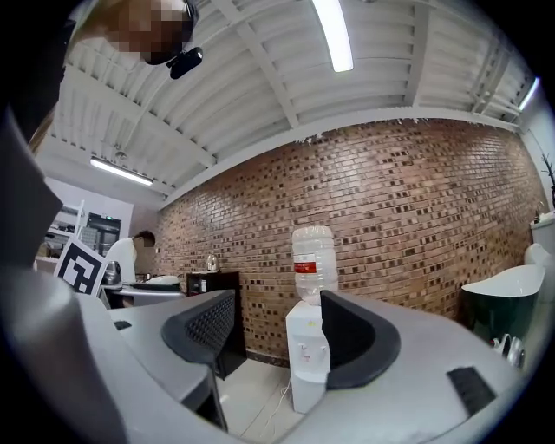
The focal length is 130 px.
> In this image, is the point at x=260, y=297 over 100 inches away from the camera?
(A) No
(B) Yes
(A)
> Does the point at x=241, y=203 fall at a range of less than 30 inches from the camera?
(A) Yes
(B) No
(B)
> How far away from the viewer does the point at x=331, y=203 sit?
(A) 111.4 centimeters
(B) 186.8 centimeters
(A)
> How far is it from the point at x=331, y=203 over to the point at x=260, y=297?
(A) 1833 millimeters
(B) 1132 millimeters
(B)
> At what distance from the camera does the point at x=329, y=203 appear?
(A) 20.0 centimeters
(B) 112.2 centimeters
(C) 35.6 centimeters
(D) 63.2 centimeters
(B)
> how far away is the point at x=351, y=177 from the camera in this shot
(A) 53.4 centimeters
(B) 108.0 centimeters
(B)
